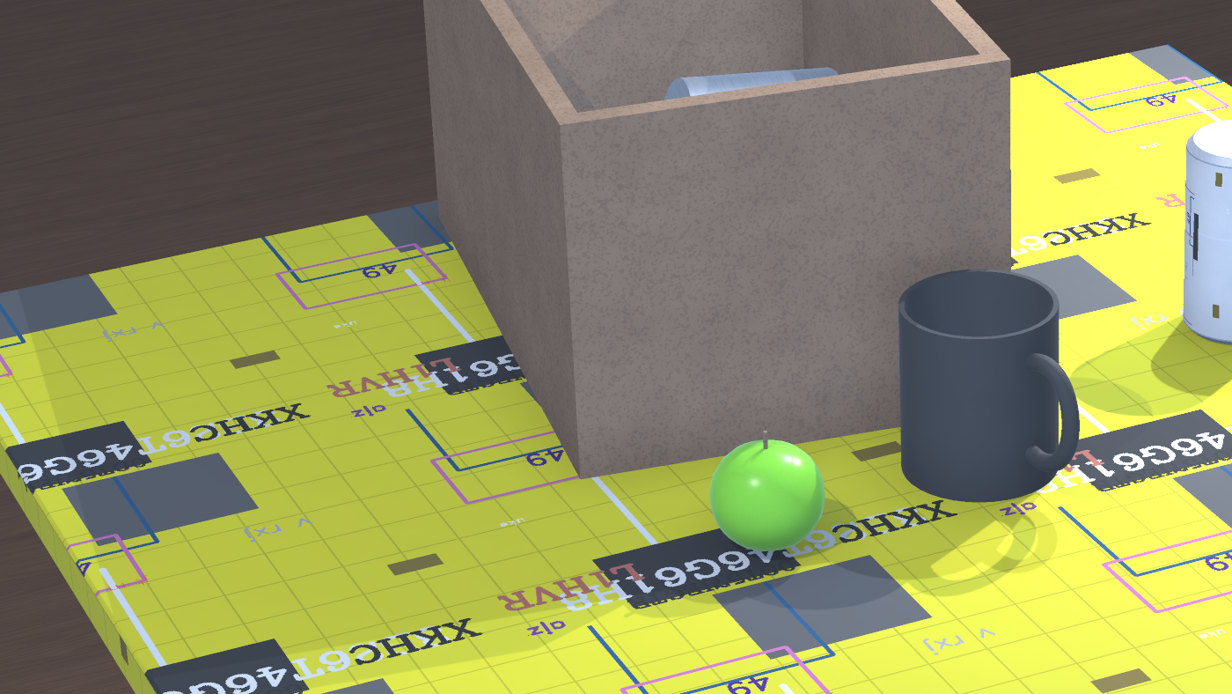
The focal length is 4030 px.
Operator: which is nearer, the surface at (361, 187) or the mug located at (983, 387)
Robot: The mug located at (983, 387)
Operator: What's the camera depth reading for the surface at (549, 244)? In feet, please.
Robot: Approx. 7.5 ft
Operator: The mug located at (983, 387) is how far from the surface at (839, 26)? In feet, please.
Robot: Approx. 1.3 ft
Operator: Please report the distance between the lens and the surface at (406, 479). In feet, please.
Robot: Approx. 7.6 ft
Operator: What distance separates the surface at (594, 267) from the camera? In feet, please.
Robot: Approx. 7.4 ft
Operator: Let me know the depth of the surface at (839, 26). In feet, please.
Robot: Approx. 8.3 ft
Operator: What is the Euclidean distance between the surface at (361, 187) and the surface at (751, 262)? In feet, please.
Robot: Approx. 7.3 ft
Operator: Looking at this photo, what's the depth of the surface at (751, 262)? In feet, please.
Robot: Approx. 7.4 ft
